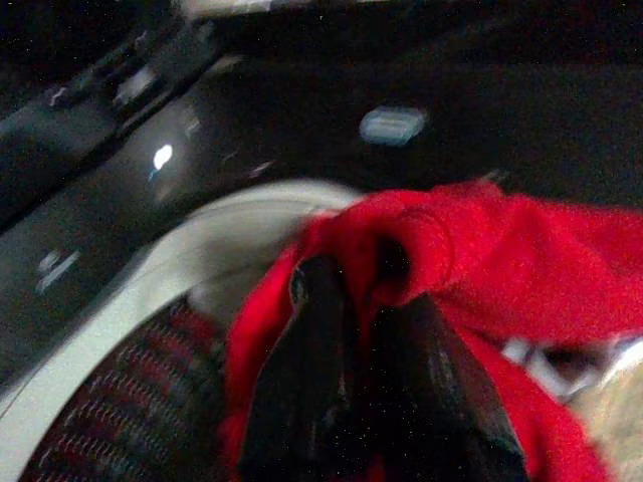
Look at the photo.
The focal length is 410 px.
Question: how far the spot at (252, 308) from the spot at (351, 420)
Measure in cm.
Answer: 6.0

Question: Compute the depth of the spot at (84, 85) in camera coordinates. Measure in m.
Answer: 0.341

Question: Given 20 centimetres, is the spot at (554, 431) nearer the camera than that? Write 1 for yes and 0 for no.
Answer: 1

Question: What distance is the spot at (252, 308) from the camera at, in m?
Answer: 0.115

